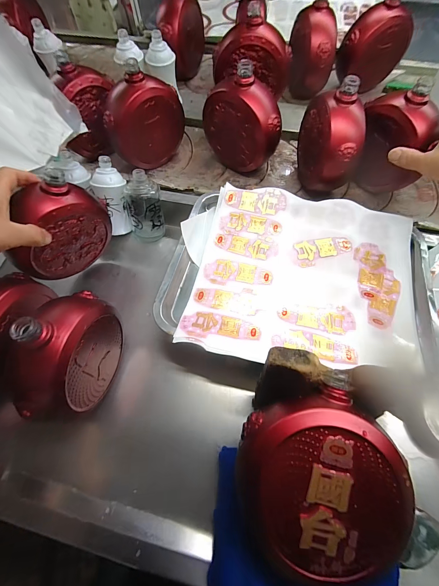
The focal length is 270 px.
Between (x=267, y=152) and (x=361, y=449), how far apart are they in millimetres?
436

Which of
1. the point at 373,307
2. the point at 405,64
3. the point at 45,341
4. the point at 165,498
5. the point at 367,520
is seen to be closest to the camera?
the point at 367,520

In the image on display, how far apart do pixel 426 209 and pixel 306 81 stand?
352mm

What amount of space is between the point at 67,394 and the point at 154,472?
148 millimetres

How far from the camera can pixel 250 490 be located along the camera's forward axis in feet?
0.721

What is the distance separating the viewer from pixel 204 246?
0.398 m

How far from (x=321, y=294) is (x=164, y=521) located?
326mm

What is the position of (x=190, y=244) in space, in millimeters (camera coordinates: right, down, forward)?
(-42, -71, 391)

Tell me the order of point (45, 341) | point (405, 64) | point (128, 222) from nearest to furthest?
point (45, 341) < point (128, 222) < point (405, 64)

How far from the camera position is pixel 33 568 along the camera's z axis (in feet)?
2.495

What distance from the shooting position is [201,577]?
267 millimetres

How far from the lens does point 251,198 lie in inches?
16.97

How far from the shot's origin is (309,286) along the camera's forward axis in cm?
36.9

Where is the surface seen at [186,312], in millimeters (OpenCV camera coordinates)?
(-42, 25, 342)

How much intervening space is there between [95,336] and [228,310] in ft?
0.523

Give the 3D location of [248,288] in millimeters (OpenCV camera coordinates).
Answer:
(40, -6, 368)

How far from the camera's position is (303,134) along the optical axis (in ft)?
1.518

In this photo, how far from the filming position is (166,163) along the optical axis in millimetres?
534

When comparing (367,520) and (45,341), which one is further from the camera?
(45,341)

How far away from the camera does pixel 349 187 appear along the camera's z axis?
0.491 meters

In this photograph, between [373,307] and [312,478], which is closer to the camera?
[312,478]

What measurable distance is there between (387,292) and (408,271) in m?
0.053
